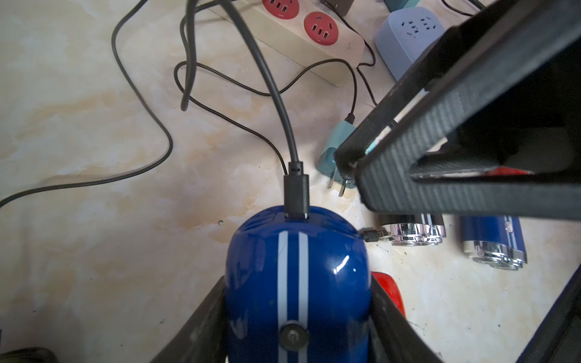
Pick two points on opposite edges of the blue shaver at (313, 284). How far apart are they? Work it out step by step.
Real size: about 5.2 cm
Opposite edges: (224, 284), (370, 284)
Apparent size = 370 - 224 = 146 px
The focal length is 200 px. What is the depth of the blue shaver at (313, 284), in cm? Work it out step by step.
Depth = focal length * real size / apparent size = 200 * 5.2 / 146 = 7.1 cm
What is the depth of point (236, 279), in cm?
6.9
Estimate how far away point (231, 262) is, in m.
0.07
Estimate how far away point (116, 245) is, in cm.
13.3
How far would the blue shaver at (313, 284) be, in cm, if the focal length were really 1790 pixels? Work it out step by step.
Depth = focal length * real size / apparent size = 1790 * 5.2 / 146 = 63.8 cm
